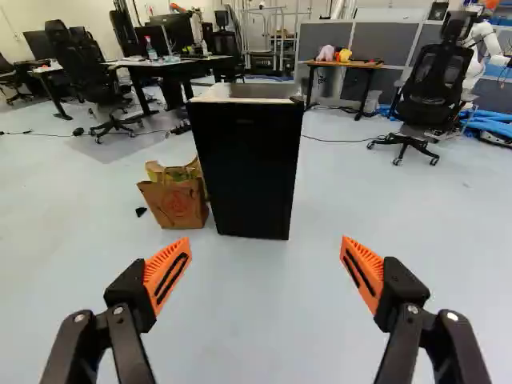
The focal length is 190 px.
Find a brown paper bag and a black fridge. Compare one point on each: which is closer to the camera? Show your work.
Brown paper bag: pixel (172, 204), depth ~ 116.3 cm
Black fridge: pixel (246, 168), depth ~ 86.1 cm
Compare the depths: 86.1 < 116.3
Closer to the camera: black fridge
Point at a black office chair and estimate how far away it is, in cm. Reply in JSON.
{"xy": [431, 88], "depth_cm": 148.6}
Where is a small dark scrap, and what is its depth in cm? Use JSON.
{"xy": [142, 212], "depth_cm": 135.5}
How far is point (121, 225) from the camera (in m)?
1.268
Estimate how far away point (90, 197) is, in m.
1.497
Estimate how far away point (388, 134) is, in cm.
218.4
